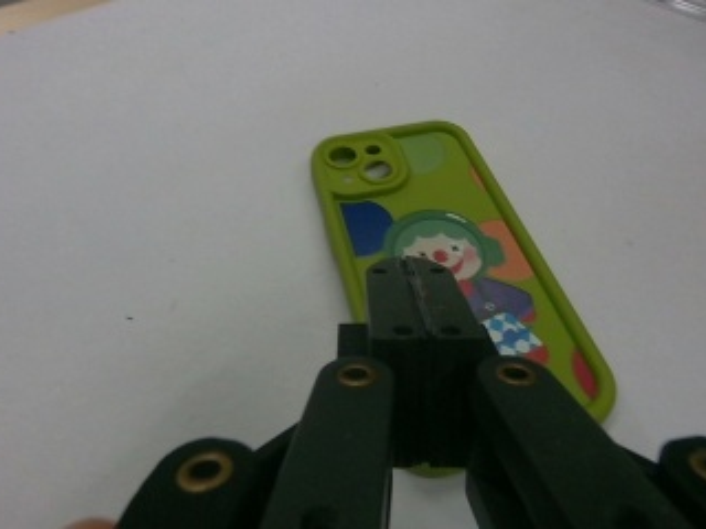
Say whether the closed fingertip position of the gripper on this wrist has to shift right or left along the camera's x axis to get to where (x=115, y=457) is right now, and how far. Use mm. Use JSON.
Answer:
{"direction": "left", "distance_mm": 86}

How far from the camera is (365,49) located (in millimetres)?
292

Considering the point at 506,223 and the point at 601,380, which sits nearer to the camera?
the point at 601,380

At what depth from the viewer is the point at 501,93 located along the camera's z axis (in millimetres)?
265

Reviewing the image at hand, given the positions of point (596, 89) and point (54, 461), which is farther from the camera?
point (596, 89)

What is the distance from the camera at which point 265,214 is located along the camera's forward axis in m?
0.210

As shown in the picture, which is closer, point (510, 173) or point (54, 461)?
point (54, 461)

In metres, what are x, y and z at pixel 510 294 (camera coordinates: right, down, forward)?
(0.057, 0.011, 0.172)

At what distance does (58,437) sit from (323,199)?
0.124 meters

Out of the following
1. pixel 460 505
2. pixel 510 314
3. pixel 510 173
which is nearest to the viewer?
pixel 460 505

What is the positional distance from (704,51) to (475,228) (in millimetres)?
232

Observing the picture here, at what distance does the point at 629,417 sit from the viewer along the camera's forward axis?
0.511 ft

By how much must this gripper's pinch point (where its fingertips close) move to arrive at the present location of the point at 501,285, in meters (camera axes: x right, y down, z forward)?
(0.042, 0.000, 0.061)

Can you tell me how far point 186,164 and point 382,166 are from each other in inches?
3.69

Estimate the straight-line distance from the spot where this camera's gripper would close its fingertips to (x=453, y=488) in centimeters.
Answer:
6.8

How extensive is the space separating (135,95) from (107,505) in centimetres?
20.7

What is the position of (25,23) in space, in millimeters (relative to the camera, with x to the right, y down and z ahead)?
(-206, -152, 304)

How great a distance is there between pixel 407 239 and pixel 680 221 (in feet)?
0.415

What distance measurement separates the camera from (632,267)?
19.3 centimetres

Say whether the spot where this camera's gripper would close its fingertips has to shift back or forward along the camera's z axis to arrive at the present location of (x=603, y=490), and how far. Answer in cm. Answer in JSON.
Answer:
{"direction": "back", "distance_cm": 6.7}

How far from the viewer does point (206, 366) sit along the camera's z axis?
0.548ft

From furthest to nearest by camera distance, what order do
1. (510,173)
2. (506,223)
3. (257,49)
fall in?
(257,49)
(510,173)
(506,223)

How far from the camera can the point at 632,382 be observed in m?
0.163

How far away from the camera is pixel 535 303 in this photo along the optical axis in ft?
0.559

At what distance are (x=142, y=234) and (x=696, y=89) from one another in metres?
0.306

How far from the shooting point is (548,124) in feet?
0.816

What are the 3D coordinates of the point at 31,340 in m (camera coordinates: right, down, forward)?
(-0.114, 0.027, 0.173)
